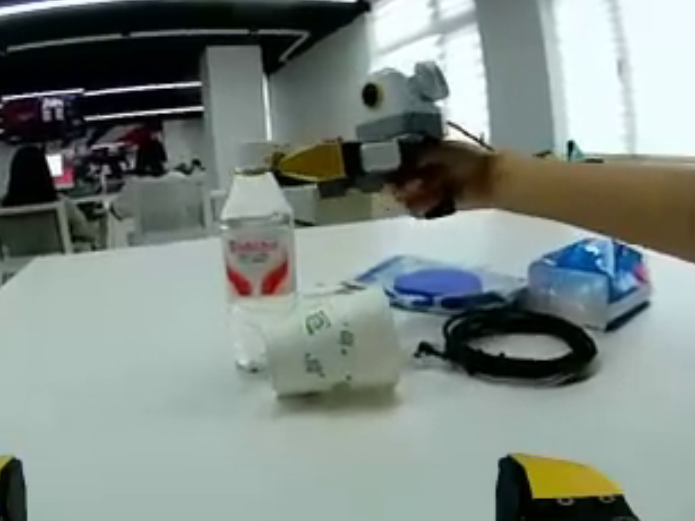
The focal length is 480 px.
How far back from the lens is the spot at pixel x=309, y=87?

Somewhere near 594.5 centimeters.

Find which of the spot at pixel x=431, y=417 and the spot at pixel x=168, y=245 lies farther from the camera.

Looks like the spot at pixel x=168, y=245.

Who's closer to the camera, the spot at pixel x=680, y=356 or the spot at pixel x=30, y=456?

The spot at pixel x=30, y=456, I think.

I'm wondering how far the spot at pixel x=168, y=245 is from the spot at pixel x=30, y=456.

approx 79.7 centimeters

